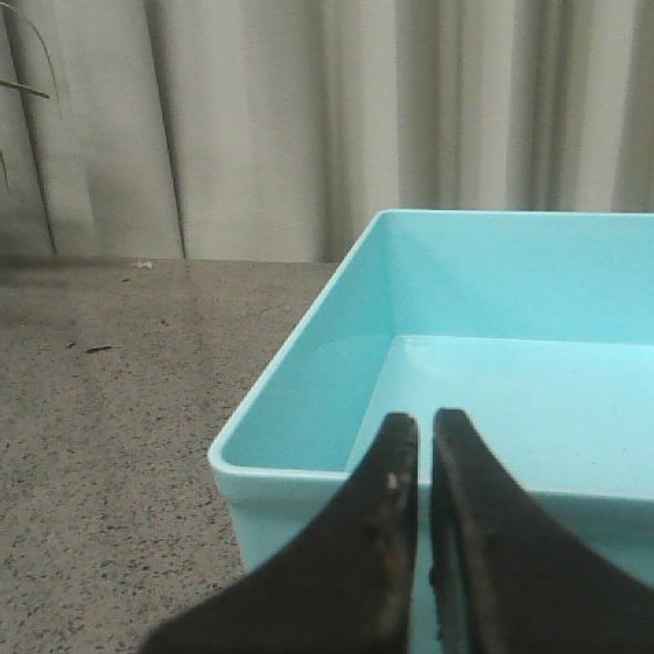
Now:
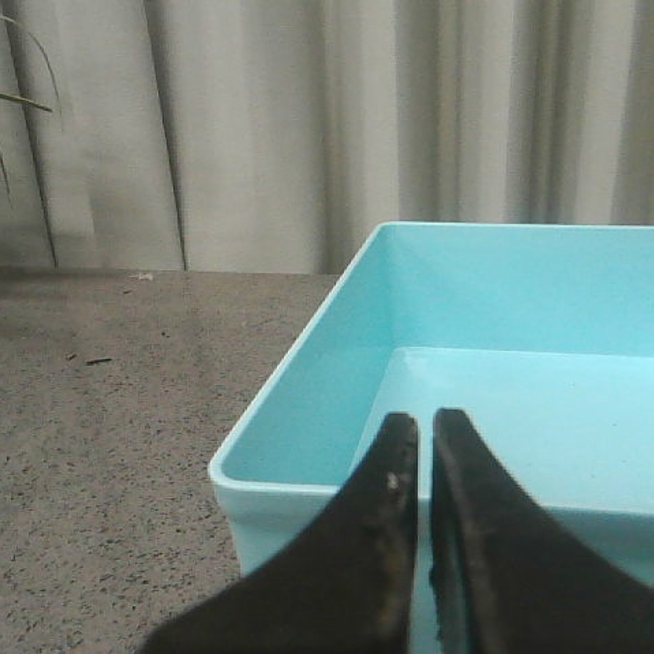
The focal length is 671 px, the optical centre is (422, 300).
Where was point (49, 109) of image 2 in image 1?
[47, 96]
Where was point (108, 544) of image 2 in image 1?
[108, 530]
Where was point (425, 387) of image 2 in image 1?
[425, 375]
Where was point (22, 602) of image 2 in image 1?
[23, 588]
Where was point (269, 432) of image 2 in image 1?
[269, 418]
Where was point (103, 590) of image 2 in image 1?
[103, 576]
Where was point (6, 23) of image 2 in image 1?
[3, 10]
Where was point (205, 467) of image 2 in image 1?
[205, 454]
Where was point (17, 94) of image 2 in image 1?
[14, 81]
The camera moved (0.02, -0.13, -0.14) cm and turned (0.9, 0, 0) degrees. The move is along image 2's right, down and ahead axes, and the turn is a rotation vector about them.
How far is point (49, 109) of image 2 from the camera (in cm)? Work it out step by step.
In image 1: (47, 96)
Lens distortion: small
Corrected for the turn = (47, 96) rotated by (-0.9, 0, 0) degrees = (49, 107)
Disparity in y = 107 − 109 = -2 px, too small to triangulate
Estimated depth ≈ 65.8 cm
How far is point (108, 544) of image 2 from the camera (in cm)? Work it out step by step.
In image 1: (108, 530)
Lens distortion: small
Corrected for the turn = (108, 530) rotated by (-0.9, 0, 0) degrees = (106, 542)
Disparity in x = 106 − 108 = -2 px, too small to triangulate
Estimated depth ≈ 33.9 cm
